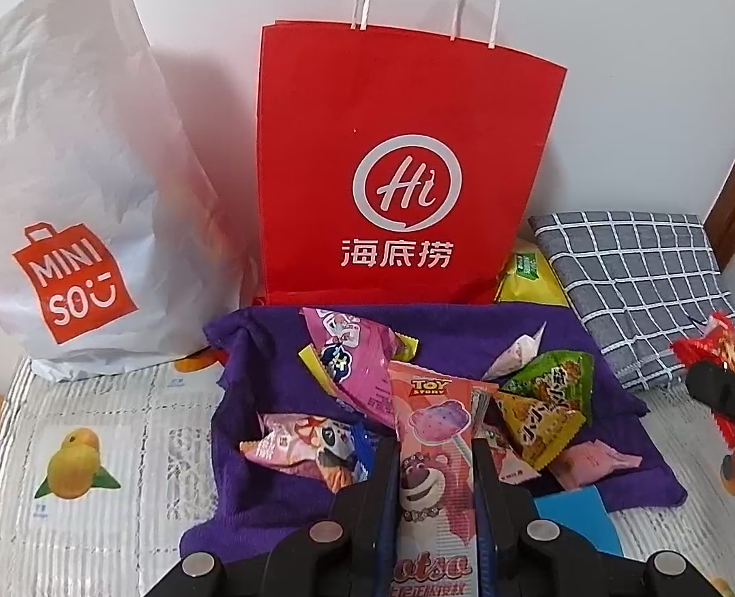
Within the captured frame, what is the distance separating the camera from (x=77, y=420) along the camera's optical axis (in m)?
0.291

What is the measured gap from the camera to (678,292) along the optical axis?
0.453m

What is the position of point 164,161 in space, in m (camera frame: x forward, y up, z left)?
(0.259, 0.098, 0.144)

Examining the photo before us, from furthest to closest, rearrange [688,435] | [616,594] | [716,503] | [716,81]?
[716,81]
[688,435]
[716,503]
[616,594]

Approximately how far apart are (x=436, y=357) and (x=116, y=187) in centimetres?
30.0

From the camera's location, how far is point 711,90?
0.378 meters

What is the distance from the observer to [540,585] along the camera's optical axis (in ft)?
0.189

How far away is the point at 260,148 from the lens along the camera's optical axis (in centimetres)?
27.8

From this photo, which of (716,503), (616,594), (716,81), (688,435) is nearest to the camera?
(616,594)

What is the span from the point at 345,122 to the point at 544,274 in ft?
0.914

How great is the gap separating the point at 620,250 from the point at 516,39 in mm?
286

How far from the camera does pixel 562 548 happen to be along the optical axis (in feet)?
0.200

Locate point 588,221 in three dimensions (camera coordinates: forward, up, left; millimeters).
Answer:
(455, 101, -265)

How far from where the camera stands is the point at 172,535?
0.761 feet

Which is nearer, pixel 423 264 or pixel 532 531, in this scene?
pixel 532 531

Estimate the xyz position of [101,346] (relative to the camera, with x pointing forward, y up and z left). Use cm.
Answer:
(29.7, -3.2, 22.4)

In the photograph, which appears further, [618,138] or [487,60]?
[618,138]

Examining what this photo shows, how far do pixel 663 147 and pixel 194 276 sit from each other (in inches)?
22.61

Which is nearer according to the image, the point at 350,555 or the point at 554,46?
the point at 350,555

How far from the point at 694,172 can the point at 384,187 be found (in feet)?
1.655

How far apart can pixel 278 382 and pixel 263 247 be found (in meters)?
0.113

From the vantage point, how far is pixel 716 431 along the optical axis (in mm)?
327

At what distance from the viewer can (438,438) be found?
4.37 inches
